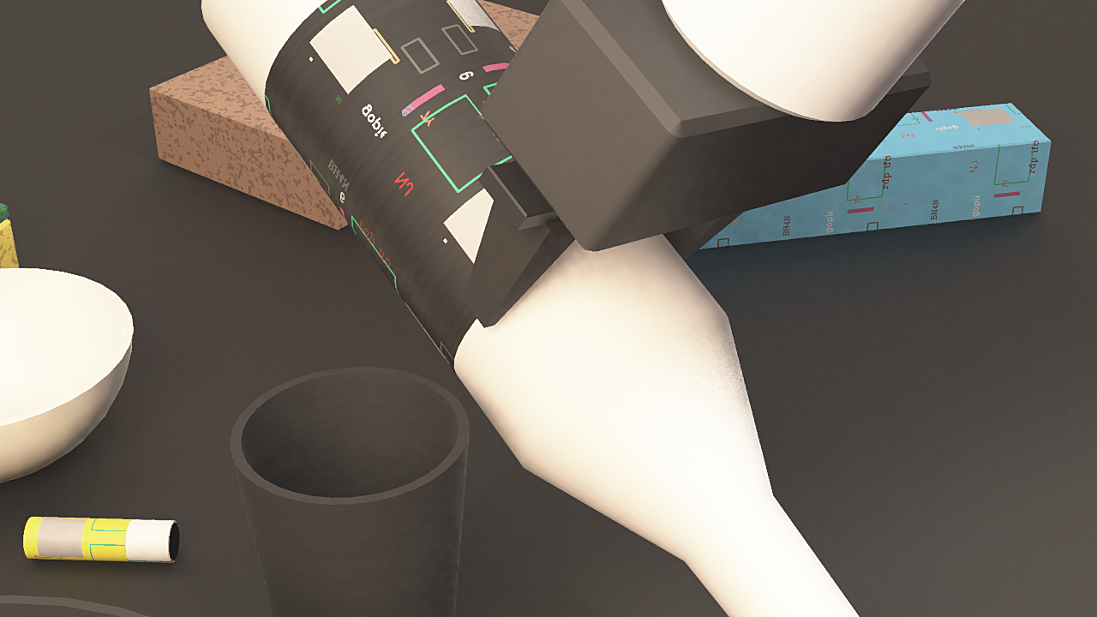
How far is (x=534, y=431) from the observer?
0.495m

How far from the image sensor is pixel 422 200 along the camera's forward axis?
511 mm

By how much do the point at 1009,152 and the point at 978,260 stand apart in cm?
5.5

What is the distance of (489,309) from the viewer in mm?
488

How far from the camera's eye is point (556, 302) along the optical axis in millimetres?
491

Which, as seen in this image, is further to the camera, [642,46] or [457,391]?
[457,391]

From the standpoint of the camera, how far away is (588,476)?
1.625 ft

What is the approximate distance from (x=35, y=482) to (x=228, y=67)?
0.293m

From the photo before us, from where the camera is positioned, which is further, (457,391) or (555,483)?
(457,391)

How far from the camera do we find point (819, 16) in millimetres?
414

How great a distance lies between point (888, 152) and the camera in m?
0.773

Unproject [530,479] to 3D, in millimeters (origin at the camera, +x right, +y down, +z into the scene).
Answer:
(-6, 62, 630)

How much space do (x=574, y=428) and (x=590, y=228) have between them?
3.01 inches

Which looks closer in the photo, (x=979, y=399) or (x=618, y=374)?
(x=618, y=374)

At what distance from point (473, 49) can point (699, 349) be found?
0.117 m

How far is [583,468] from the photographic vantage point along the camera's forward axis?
1.622 ft

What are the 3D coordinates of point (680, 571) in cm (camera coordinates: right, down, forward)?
(4.4, 8.8, 58.5)
